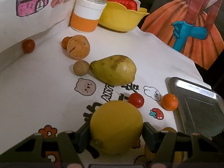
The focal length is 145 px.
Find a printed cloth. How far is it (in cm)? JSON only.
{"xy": [18, 101], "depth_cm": 15.2}
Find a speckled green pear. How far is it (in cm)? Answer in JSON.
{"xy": [114, 70], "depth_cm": 21.6}
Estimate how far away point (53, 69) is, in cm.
21.9
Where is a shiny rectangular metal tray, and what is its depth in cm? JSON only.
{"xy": [200, 104], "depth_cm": 31.3}
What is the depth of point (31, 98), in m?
0.165
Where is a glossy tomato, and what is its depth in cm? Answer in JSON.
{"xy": [136, 100], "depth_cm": 21.7}
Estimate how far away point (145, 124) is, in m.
0.138
